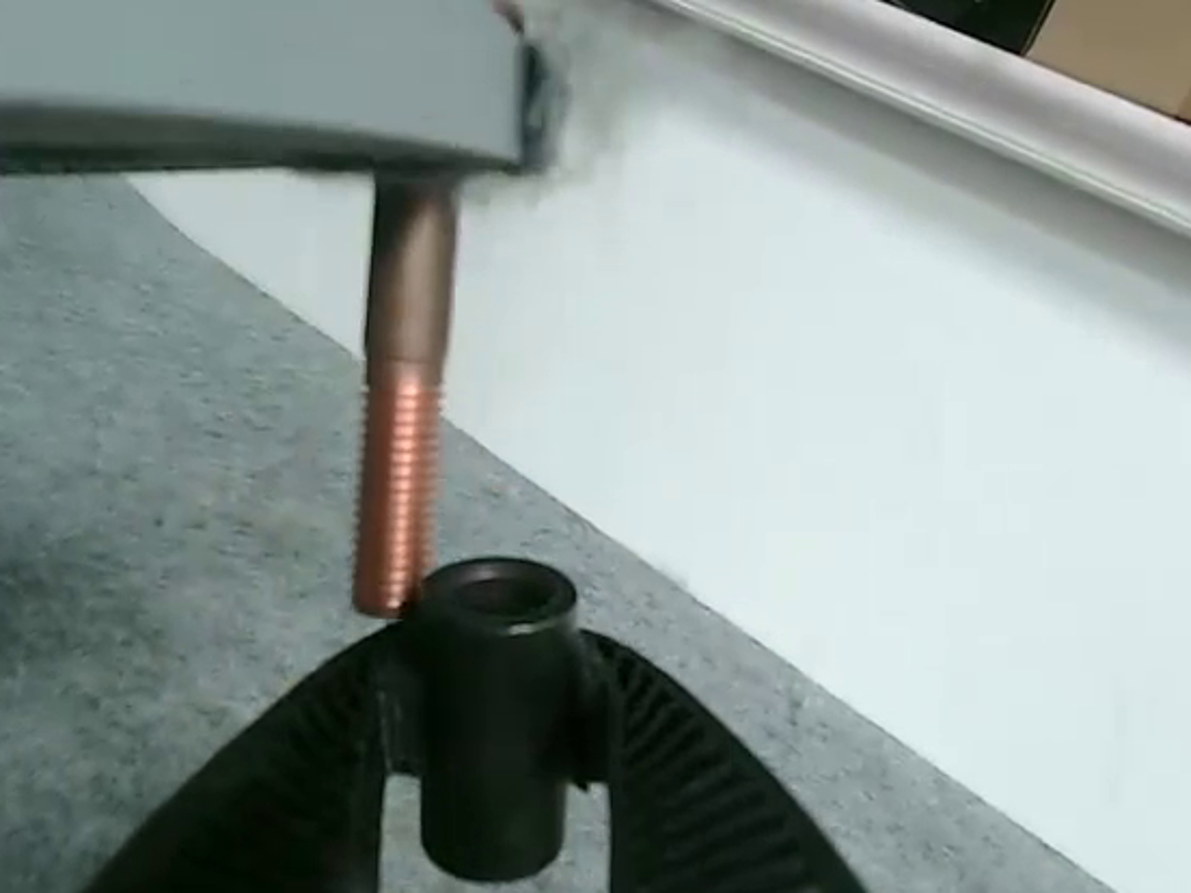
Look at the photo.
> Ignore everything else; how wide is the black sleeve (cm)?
2.2 cm
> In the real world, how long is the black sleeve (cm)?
3.9 cm
